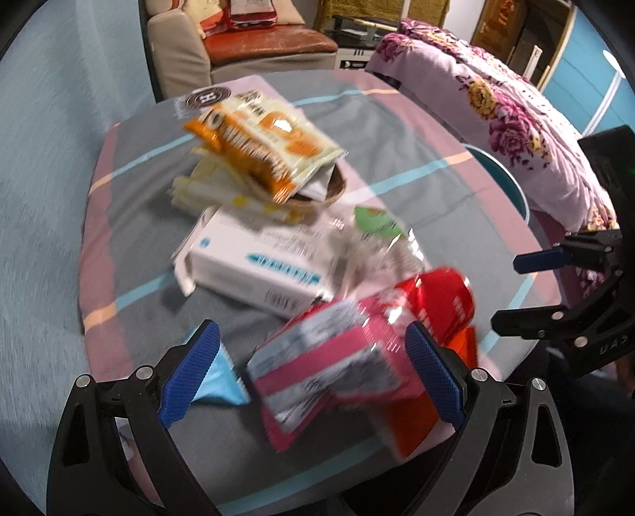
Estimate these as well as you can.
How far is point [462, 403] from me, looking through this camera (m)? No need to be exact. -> It's 0.06 meters away.
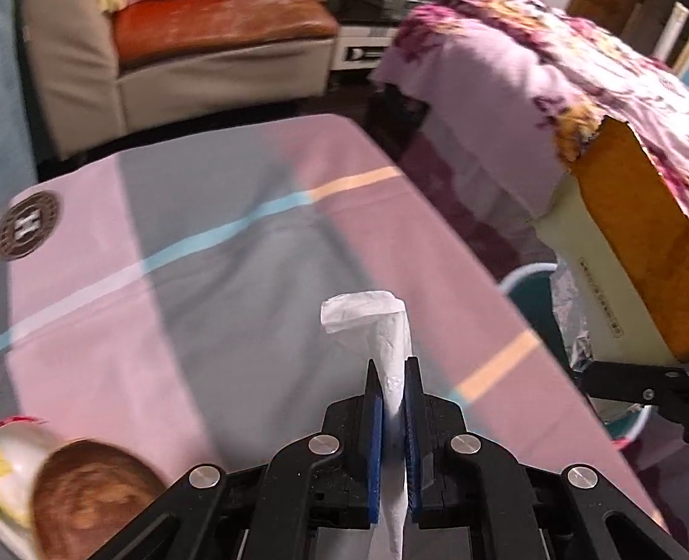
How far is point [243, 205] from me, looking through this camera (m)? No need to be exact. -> It's 0.31 meters away.
